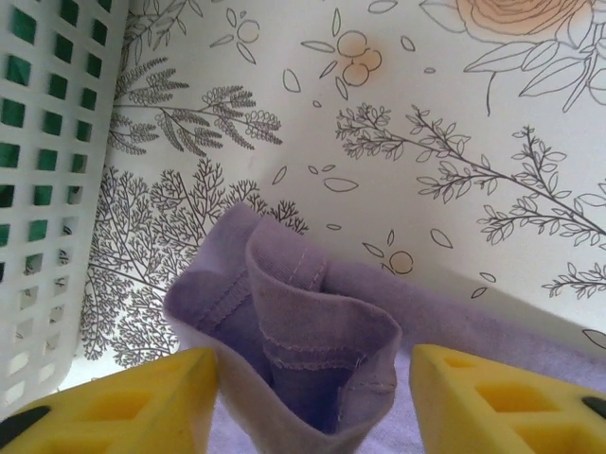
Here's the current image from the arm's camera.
Q: Need the farther of point (119,407) and point (189,239) from the camera.
A: point (189,239)
Q: Out of point (157,114) and point (505,173), which one is the farther away?
A: point (157,114)
Q: How far would I have to move to get from point (157,114) to point (129,186) in a straight line?
A: 1.2 in
